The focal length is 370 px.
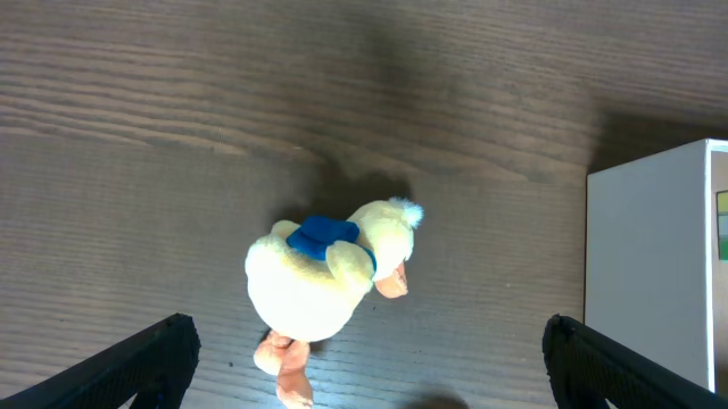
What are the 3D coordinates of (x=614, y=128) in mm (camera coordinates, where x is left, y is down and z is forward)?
(-207, -64, 305)

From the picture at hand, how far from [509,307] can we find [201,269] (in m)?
0.23

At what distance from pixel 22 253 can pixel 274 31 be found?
25.3 cm

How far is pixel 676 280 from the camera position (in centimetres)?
20.6

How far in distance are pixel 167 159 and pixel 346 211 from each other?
14.3 centimetres

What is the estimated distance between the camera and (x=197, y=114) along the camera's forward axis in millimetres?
287

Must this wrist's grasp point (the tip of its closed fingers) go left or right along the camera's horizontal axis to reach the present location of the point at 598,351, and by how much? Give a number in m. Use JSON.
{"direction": "right", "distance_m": 0.050}

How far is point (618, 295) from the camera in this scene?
251 mm

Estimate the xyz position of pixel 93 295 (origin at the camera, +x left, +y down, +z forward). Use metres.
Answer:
(0.199, 0.067, 0.267)

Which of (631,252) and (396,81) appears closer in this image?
(631,252)

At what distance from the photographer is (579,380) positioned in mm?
84

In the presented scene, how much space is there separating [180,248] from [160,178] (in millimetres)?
55

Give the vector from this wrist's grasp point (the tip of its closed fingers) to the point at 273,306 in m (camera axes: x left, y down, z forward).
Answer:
(0.054, 0.026, 0.123)

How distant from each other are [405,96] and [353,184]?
0.276 feet

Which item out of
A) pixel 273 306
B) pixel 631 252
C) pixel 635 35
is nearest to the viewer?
pixel 273 306

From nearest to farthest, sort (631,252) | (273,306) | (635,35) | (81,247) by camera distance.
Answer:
(273,306)
(631,252)
(81,247)
(635,35)

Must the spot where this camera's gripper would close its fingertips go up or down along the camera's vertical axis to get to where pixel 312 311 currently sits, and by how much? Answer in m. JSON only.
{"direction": "down", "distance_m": 0.029}

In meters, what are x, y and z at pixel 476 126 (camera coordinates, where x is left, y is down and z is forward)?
(-0.088, -0.063, 0.298)

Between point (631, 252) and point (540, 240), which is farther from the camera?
point (540, 240)

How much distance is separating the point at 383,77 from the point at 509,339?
22.7 centimetres

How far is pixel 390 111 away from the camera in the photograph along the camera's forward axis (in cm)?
29.6

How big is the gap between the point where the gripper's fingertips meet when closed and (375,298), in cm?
18.7

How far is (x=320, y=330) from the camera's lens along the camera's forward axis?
0.22 m

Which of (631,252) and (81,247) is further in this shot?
(81,247)

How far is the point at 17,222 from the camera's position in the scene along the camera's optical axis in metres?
0.27

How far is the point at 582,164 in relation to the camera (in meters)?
0.30

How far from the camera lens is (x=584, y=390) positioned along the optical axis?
3.26 inches
